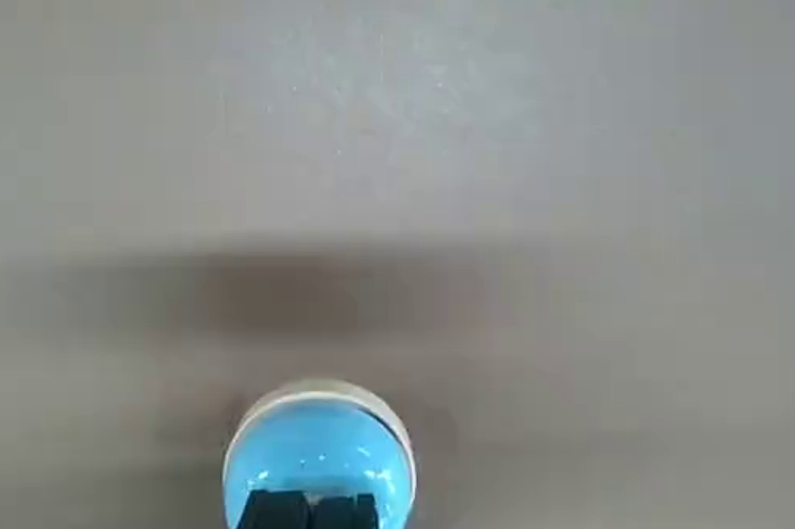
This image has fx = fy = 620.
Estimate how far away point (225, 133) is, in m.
0.183
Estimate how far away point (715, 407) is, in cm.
20.4
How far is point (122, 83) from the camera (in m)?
0.180
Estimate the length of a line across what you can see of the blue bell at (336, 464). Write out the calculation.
Actual span: about 6.1 cm
Opposite edges: (227, 446), (417, 478)
Span in the image = sqrt((417 - 227)^2 + (478 - 446)^2) = 193 px
